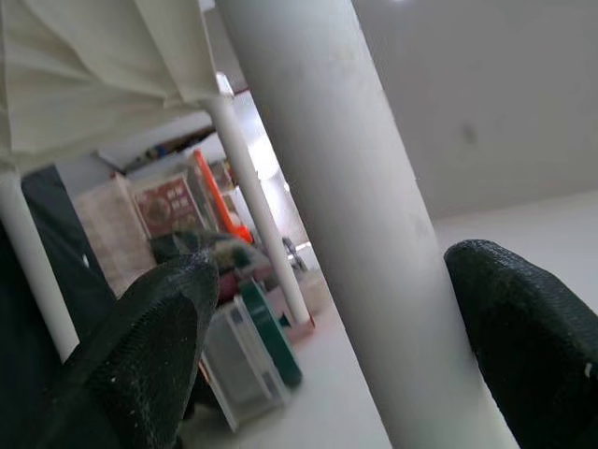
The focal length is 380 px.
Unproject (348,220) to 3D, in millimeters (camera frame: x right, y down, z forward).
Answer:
(10, 0, 78)

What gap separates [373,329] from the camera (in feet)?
0.27

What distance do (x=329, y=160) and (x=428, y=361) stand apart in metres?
0.05

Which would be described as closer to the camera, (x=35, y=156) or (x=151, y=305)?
(x=151, y=305)

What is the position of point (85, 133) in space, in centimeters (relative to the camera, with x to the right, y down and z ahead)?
(-25.9, -10.7, 45.6)

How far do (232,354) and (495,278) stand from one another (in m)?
0.86

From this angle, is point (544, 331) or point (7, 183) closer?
point (544, 331)

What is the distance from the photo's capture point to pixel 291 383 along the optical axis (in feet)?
2.93

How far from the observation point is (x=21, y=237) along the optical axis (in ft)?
1.76

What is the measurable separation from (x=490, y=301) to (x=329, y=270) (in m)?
0.03

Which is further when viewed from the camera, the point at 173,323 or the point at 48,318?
the point at 48,318

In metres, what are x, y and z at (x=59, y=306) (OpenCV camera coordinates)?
(-0.346, 0.121, 0.543)

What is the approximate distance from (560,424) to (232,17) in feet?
0.31

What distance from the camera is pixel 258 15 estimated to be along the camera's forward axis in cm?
7.2

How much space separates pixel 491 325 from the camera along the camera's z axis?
0.249 feet

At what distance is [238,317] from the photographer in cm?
88.1

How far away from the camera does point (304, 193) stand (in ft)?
0.26

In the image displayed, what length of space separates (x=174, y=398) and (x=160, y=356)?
0.01m

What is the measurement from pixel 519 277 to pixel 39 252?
0.64 metres

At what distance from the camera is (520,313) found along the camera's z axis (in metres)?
0.07

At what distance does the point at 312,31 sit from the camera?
7.1cm
